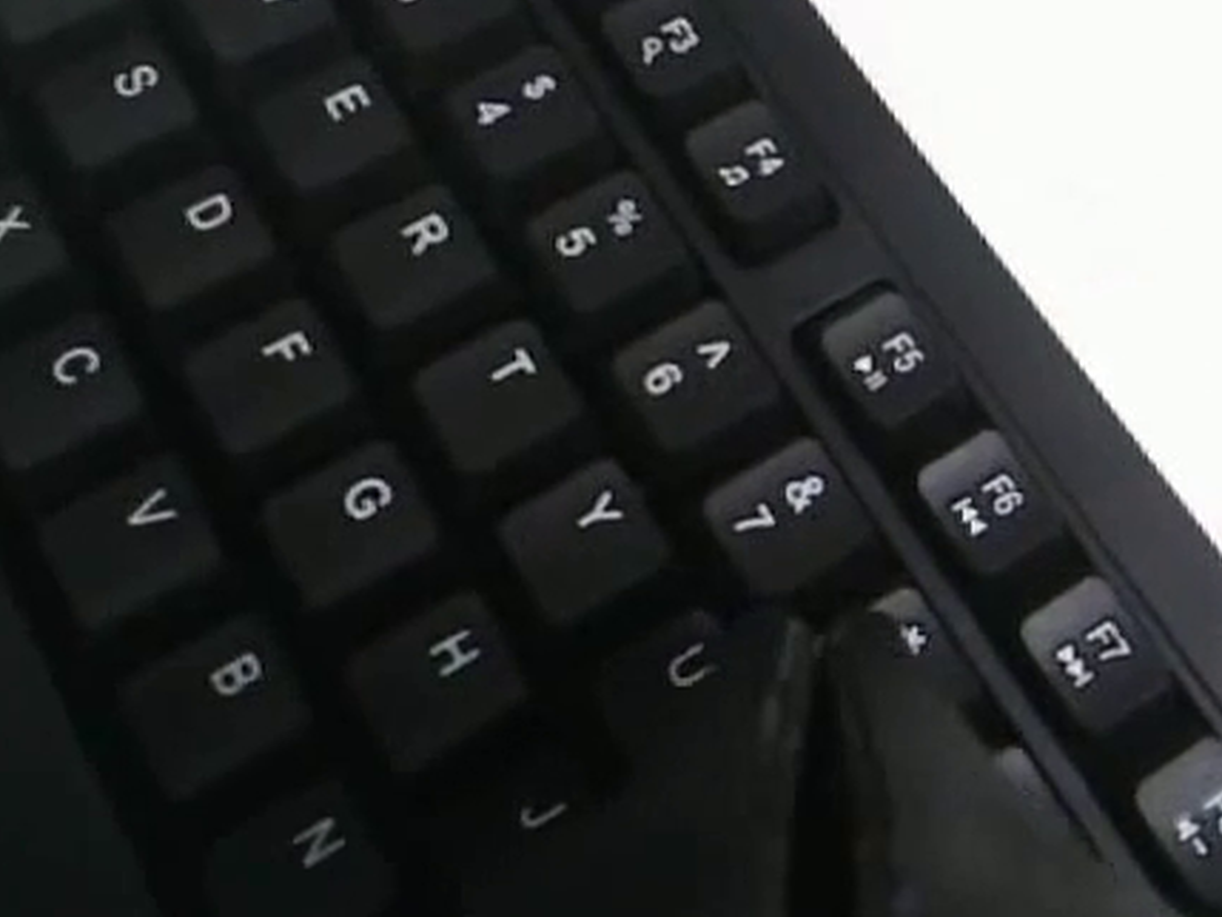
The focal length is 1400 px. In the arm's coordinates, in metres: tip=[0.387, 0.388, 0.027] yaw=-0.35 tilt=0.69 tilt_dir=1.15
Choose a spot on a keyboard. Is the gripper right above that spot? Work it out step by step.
Keyboard: pixel (431, 294)
Spot straight below the gripper: (793, 800)
Gap right in the image ≈ -0.039 m
Gap up in the image ≈ 0.053 m
Image right, in the arm's axes = (cos(yaw), sin(yaw)) = (cos(-0.35), sin(-0.35)) = (0.939, -0.343)
Image up, in the arm's axes = (-sin(yaw), cos(yaw)) = (0.343, 0.939)
Move = gap right × image right + gap up × image up = -0.039 × (0.939, -0.343) + 0.053 × (0.343, 0.939) = (-0.018, 0.063) m
New position = tip + move = (0.387, 0.388) + (-0.018, 0.063) = (0.369, 0.451) m
Distance to move = √((-0.018)² + 0.063²) = 0.066 m
Lined up (within 0.02 m)? 0.066 ≥ 0.02, so no
